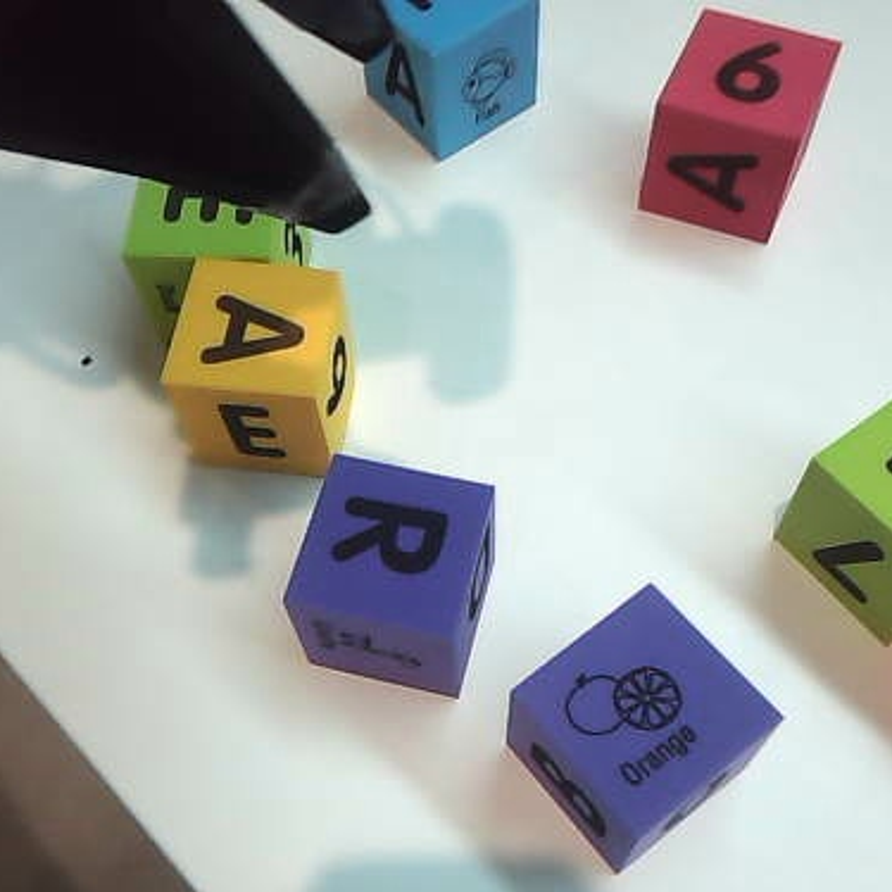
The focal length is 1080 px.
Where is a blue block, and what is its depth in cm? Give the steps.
Pixel: (462, 67)
Edge pixels: (365, 80), (538, 80)
Size in the image = 538 − 365 = 173 px
Physical size ≈ 7.1 cm
Distance = focal length × physical size / size in the image = 1080 × 7.1 / 173 = 44.3 cm
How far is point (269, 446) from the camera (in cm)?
36.8
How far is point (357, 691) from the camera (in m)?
0.349
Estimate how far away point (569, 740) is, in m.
0.287
